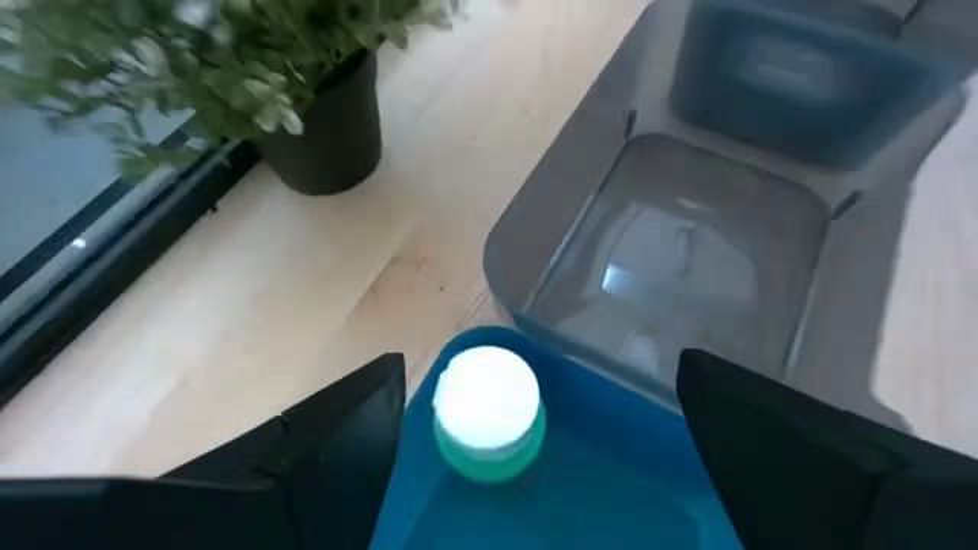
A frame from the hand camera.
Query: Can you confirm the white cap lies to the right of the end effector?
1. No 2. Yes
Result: 1
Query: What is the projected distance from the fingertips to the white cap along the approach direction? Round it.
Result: 1 centimetre.
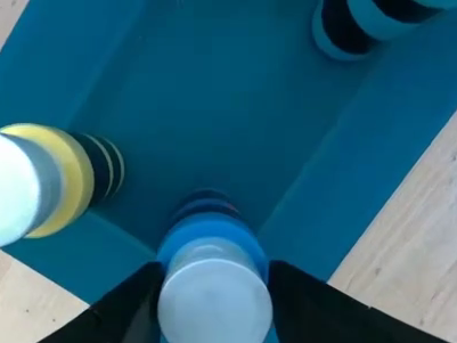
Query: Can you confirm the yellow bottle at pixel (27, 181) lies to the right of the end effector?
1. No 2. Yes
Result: 1
